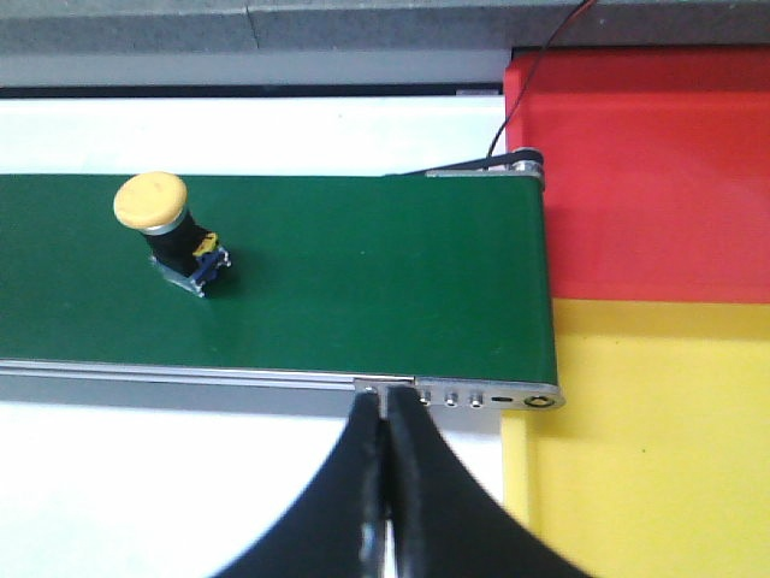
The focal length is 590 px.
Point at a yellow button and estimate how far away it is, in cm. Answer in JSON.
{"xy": [150, 199], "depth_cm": 31.1}
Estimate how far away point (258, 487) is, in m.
0.37
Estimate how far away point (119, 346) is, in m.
0.35
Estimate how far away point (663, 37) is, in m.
0.47
